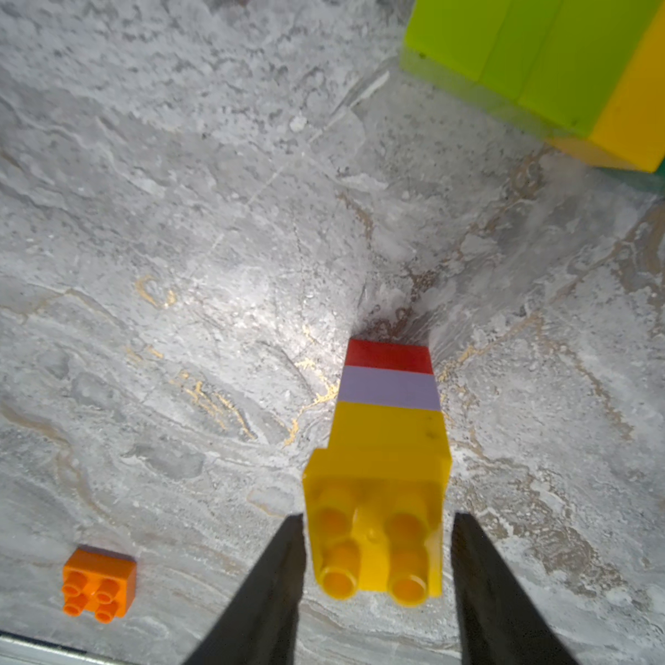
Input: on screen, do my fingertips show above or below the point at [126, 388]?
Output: Below
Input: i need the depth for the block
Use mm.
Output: 84 millimetres
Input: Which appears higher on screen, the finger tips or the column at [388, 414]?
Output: The column at [388, 414]
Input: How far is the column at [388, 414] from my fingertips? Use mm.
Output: 29 millimetres
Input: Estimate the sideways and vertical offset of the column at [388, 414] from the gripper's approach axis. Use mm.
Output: Right 1 millimetre, up 21 millimetres
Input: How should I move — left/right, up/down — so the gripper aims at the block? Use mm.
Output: Right 51 millimetres, up 98 millimetres
